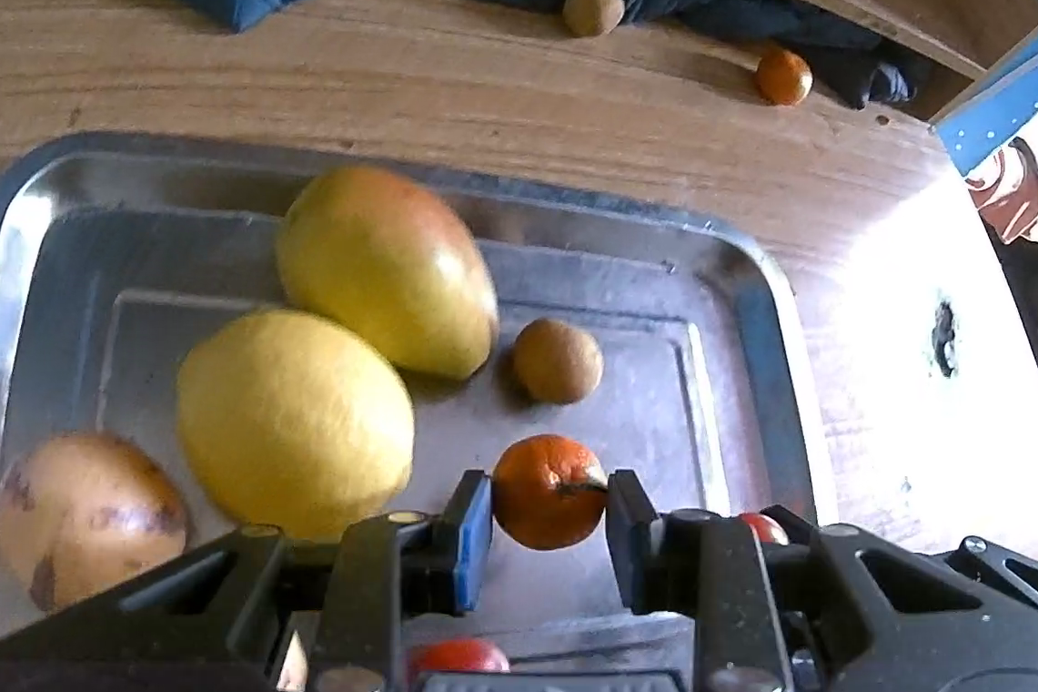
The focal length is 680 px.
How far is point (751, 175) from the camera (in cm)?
32.0
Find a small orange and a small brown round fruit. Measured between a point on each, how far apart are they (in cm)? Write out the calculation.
Small orange: at (549, 483), depth ≈ 14.1 cm
Small brown round fruit: at (554, 356), depth ≈ 21.1 cm
Difference across the image ≈ 2.4 cm
Depth difference = 21.1 - 14.1 = 7.0 cm
Distance = √(difference across the image² + depth difference²) = √(2.4² + 7.0²) = 7.4 cm
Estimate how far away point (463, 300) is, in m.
0.187
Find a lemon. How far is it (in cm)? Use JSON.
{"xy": [297, 426], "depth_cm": 14.2}
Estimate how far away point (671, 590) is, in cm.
10.6
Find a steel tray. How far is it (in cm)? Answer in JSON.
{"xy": [110, 249], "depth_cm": 18.5}
